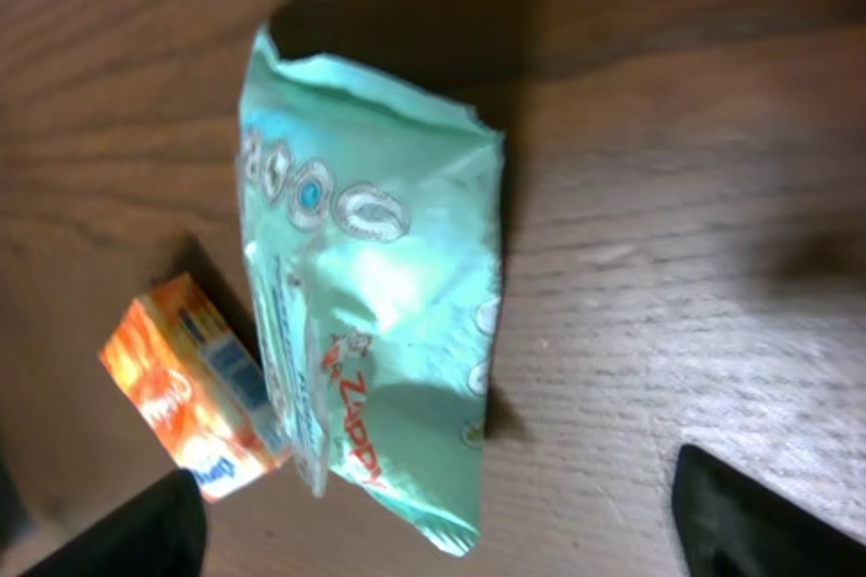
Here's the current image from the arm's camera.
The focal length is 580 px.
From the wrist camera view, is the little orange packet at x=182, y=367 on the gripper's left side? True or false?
true
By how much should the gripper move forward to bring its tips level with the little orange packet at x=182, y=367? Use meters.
approx. 0.094m
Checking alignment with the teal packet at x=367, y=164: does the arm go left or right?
left
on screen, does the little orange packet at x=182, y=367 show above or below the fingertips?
above
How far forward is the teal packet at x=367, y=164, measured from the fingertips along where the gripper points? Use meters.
approx. 0.043m
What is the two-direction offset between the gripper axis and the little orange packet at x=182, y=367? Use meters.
left: 0.081m; down: 0.032m
